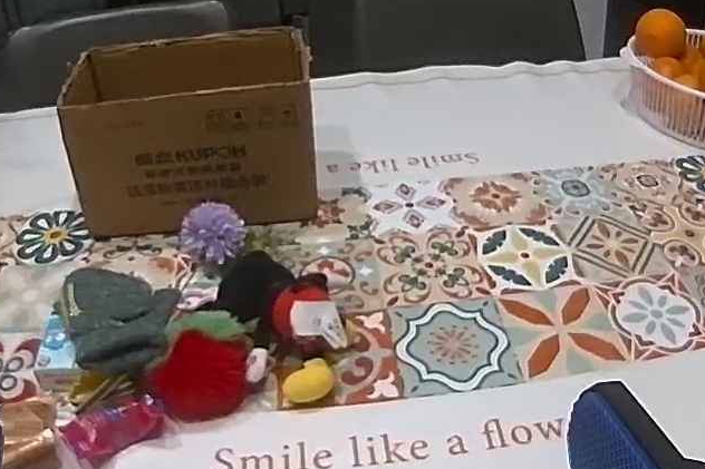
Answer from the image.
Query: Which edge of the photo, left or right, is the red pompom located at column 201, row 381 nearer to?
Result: Left.
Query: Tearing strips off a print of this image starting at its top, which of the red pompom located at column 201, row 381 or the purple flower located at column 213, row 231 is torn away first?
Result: The purple flower.
